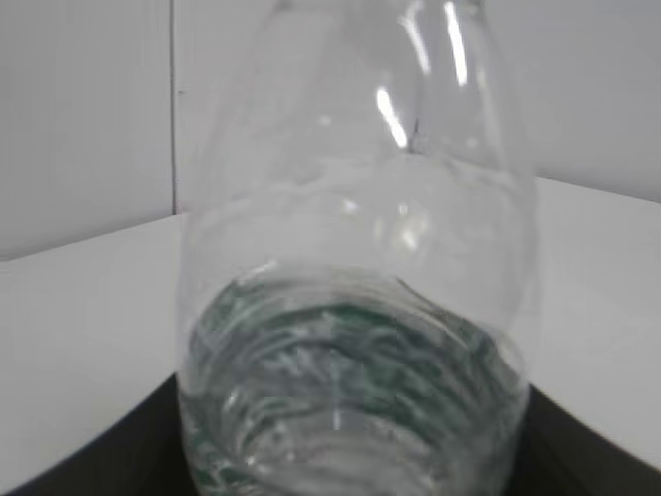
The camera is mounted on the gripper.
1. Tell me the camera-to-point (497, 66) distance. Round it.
about 24 in
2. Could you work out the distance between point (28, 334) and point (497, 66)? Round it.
about 22 in
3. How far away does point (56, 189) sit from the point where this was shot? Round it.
about 13 in
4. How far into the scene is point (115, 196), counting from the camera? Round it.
about 15 in
